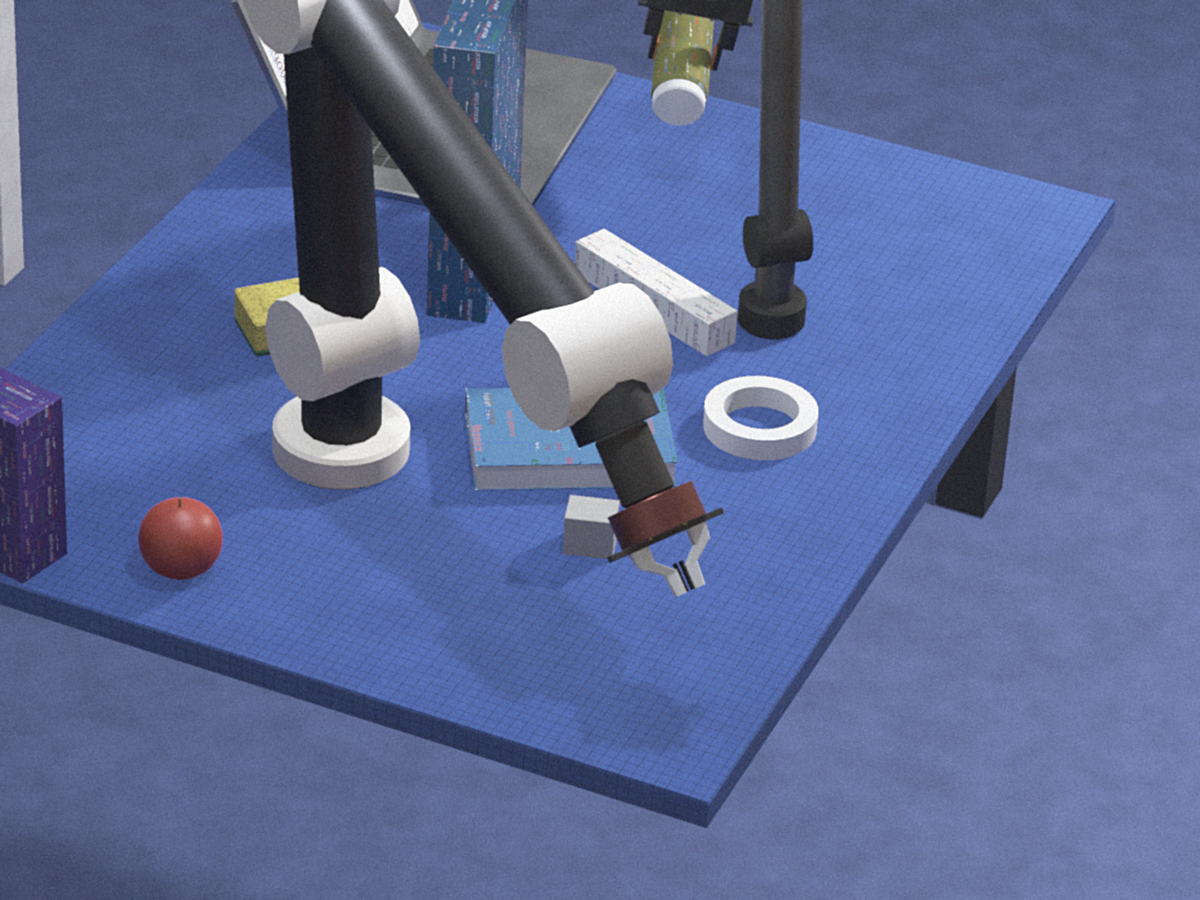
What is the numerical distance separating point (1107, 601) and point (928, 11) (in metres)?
1.600

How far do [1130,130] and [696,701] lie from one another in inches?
114.83

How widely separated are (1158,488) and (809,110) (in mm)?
1085

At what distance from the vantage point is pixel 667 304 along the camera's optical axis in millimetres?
4305

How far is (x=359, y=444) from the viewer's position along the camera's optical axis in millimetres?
4068

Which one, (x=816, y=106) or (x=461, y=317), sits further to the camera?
(x=816, y=106)

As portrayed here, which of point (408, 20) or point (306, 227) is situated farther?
point (408, 20)

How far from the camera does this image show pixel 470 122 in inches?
148.13

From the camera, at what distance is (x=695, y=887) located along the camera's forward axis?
5.013 metres

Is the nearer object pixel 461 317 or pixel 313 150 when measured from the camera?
pixel 313 150

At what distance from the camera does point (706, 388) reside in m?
4.239

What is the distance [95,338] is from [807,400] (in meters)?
0.725

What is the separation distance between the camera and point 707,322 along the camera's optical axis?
4.266 meters

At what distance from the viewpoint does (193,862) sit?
5.009 meters

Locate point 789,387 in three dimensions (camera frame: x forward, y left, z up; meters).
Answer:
(4.204, -0.189, 0.062)

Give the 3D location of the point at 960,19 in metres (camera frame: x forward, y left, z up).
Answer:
(6.816, -0.584, 0.697)

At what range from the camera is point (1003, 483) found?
5737 mm
